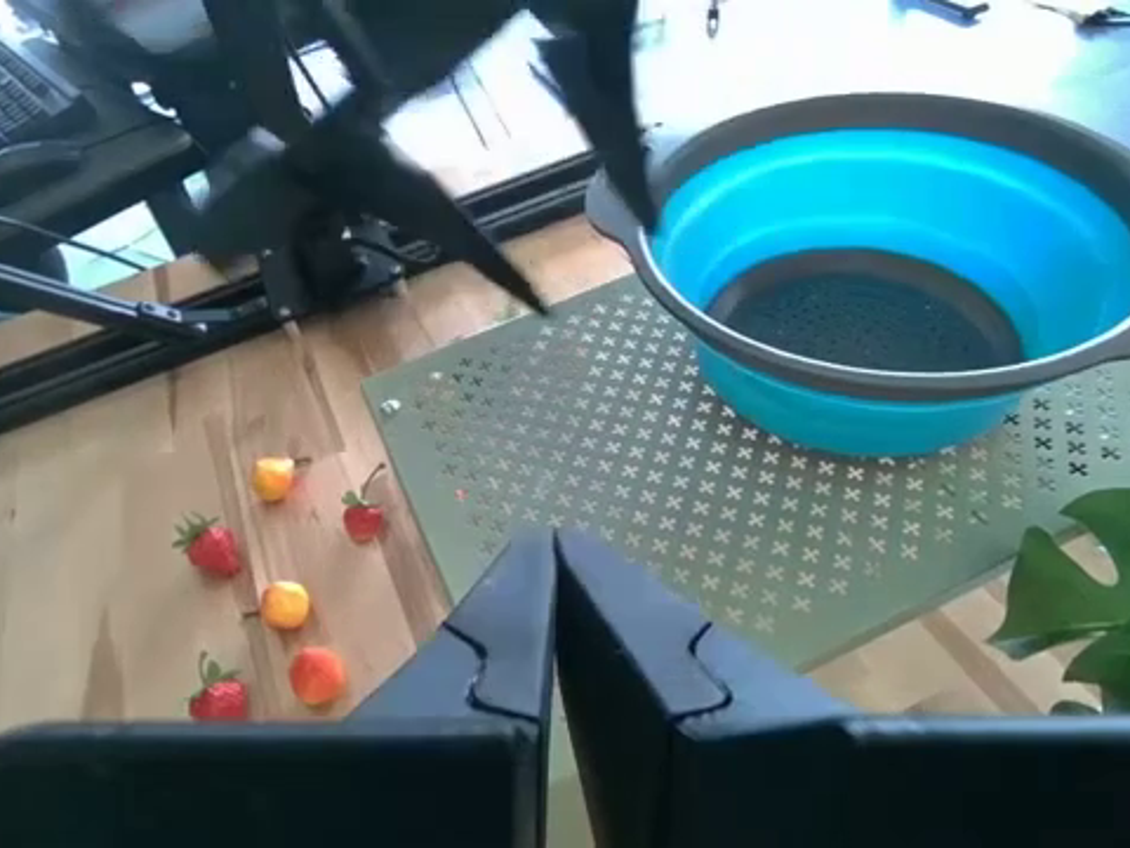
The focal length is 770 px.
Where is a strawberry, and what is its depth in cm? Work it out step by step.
Pixel: (208, 542)
Edges: (184, 522), (238, 571)
Size in pixels = √((238 - 184)² + (571 - 522)²) = 73 px
True size ≈ 5.0 cm
Depth = focal length · true size / size in pixels = 770 · 5.0 / 73 = 52.7 cm
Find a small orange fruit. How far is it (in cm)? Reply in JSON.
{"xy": [318, 674], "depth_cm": 44.1}
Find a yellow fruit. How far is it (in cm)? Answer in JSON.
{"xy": [288, 601], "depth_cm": 47.7}
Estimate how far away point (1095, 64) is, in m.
2.268
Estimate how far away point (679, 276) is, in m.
0.353
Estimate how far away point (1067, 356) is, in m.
0.231
